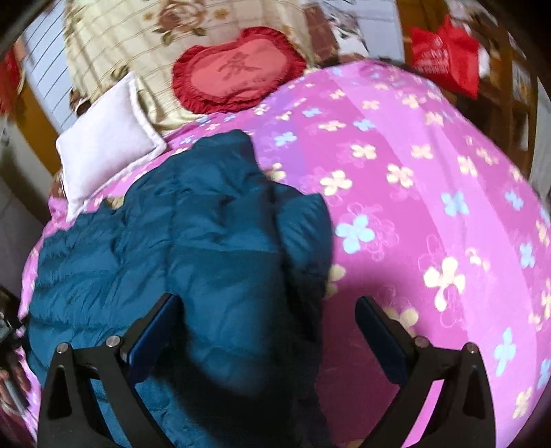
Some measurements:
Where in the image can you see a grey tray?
I can't answer that: there isn't a grey tray in the photo.

